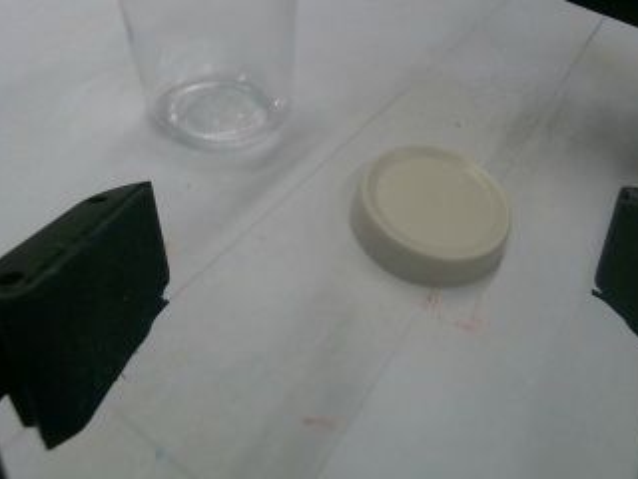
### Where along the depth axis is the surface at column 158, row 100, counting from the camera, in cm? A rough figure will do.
About 25 cm.

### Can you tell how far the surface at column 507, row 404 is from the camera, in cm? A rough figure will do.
About 18 cm.

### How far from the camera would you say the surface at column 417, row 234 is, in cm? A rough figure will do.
About 21 cm.

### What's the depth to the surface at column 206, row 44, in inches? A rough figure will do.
About 9 in.

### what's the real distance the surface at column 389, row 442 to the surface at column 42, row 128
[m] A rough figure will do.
About 0.24 m.

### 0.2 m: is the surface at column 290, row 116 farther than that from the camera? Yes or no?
Yes.

